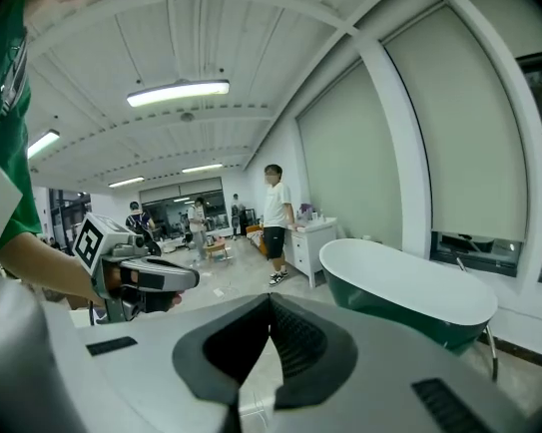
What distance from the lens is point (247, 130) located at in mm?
3210

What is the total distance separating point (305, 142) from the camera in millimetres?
2327

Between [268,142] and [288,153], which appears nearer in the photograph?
[288,153]

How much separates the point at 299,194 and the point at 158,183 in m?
4.560

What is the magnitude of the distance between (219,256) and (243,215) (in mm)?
1856

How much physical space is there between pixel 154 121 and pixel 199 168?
2.202 metres

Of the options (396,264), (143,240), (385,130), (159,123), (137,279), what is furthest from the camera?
(159,123)

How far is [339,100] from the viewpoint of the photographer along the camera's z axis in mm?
1498

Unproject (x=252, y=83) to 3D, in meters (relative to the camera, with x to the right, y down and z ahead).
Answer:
(-0.269, -1.888, 1.733)

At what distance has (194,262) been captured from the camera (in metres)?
3.274

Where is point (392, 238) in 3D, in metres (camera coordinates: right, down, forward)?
(1.227, 0.221, 1.268)

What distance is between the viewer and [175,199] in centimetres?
439.3

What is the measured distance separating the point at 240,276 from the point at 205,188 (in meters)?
3.425

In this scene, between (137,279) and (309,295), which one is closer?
(137,279)

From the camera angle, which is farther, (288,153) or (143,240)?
(288,153)

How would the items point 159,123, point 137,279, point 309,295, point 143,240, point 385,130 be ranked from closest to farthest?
1. point 137,279
2. point 143,240
3. point 385,130
4. point 309,295
5. point 159,123

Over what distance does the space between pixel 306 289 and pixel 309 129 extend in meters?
2.334

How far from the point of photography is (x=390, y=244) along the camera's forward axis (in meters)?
1.296

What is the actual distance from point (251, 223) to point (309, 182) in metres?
3.268

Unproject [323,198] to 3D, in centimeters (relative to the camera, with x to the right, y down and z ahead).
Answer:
(79.5, -28.0, 219.2)

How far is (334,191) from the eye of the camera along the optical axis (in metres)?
1.959

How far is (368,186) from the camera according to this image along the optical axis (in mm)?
1452

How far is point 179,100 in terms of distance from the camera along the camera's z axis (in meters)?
1.685
